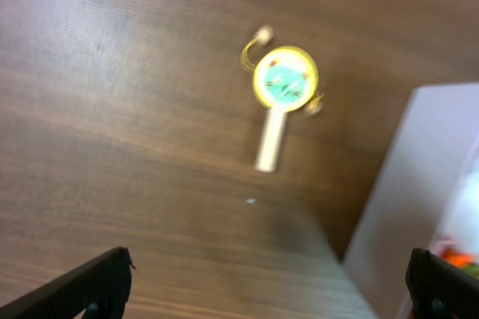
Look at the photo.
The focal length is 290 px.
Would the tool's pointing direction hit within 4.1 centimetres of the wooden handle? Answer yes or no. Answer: yes
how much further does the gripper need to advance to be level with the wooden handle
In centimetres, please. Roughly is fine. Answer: about 15 centimetres
